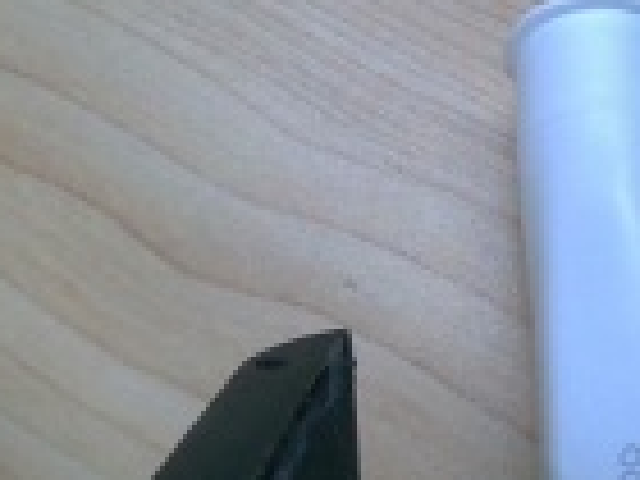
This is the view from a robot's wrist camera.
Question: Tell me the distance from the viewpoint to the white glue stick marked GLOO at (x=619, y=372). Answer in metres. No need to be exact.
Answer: 0.11 metres

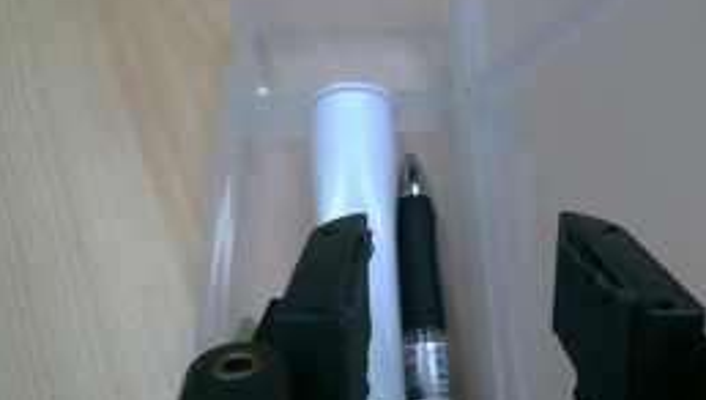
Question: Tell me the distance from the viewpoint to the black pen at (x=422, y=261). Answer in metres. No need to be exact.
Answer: 0.16 metres

